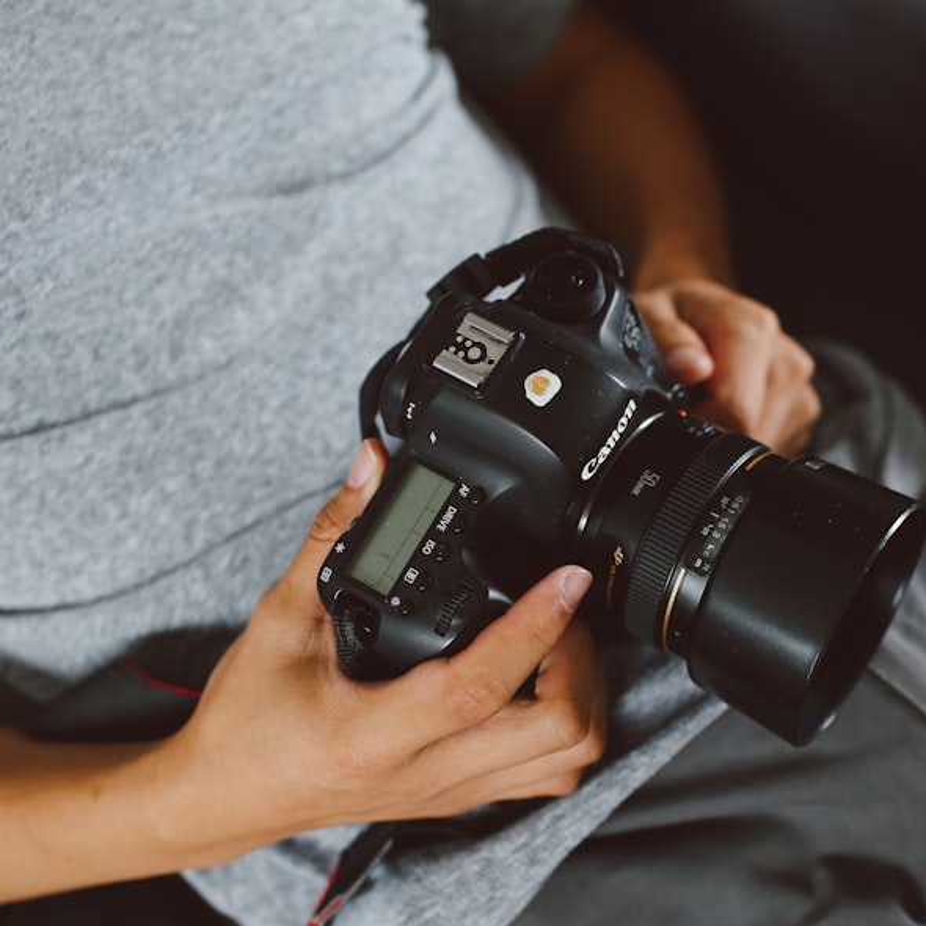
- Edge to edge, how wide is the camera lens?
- 7.2 centimeters.
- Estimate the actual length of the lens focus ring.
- 6.5 centimeters.
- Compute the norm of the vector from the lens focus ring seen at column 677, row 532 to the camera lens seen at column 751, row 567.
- 2.5 centimeters.
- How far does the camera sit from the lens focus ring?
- 47.8 centimeters.
